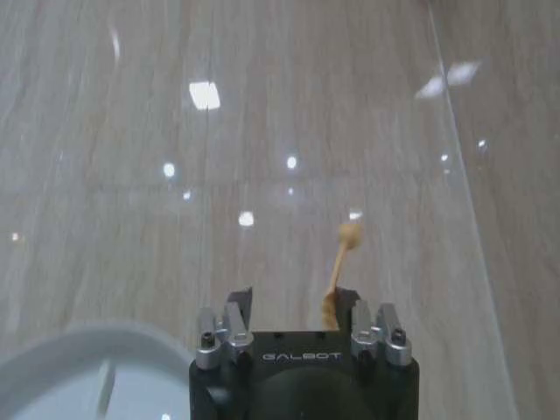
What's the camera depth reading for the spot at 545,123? Approximately 35 cm
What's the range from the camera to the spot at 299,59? Approximately 60 cm
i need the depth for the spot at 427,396 Approximately 42 cm
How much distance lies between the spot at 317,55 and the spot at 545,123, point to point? Approximately 40 cm
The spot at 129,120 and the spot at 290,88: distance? Approximately 33 cm
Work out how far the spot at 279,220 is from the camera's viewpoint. Approximately 51 cm
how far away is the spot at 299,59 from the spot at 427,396 Approximately 52 cm
